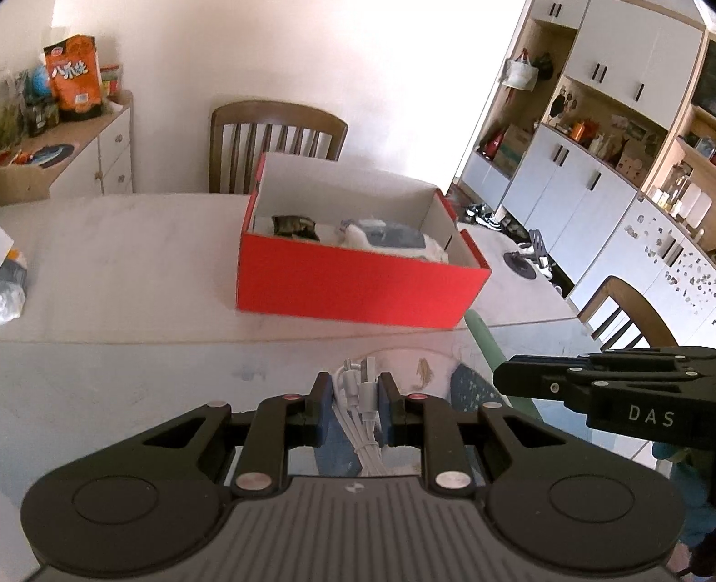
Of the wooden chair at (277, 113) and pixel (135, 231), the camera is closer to pixel (135, 231).
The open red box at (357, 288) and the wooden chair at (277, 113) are 35.1 inches apart.
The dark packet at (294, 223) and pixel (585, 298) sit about 85.5 inches from each other.
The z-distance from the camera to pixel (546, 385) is 5.6 inches.
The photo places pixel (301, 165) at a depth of 18.2 inches.
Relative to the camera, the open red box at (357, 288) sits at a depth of 14.2 inches.
